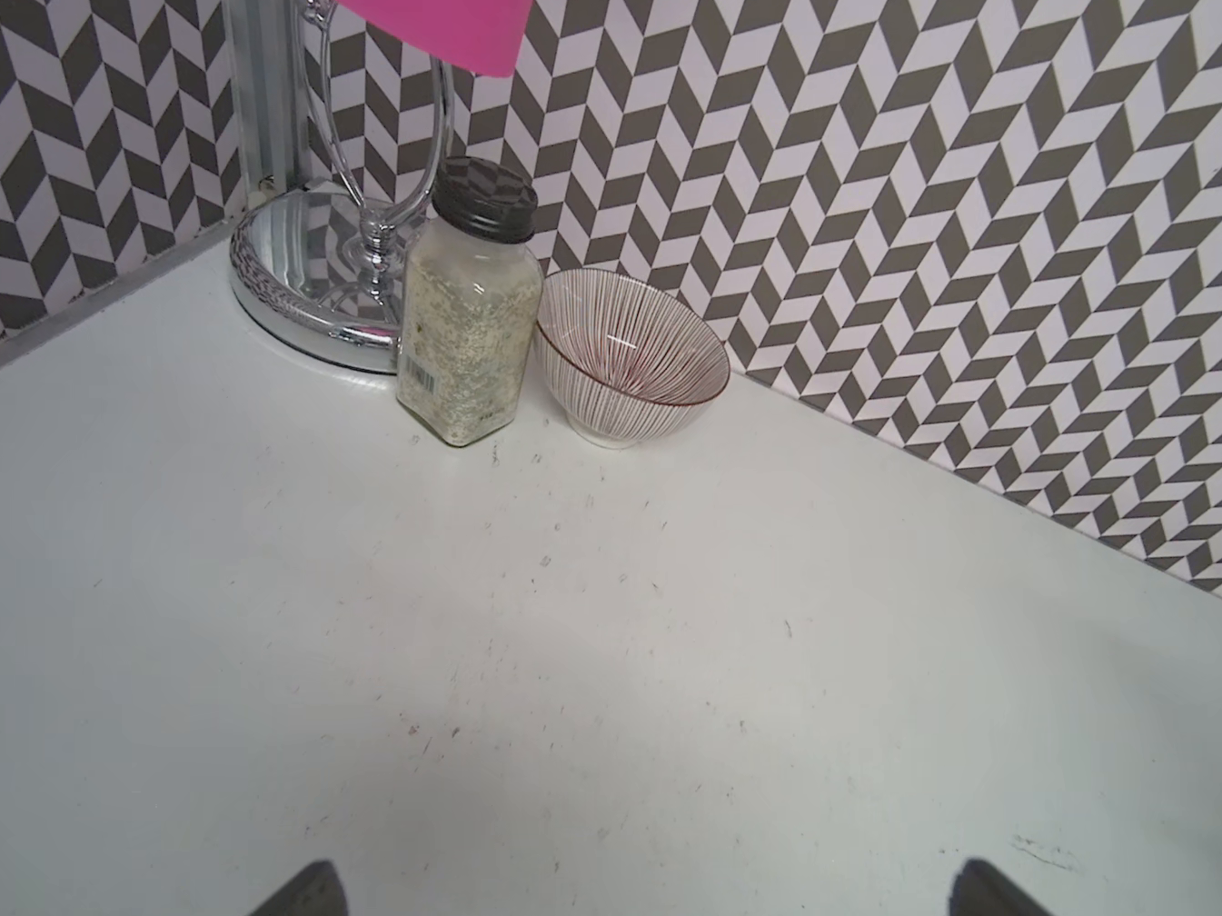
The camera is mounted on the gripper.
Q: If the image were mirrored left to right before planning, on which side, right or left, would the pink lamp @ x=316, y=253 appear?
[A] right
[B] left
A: [A] right
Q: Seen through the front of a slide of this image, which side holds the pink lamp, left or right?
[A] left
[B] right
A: [A] left
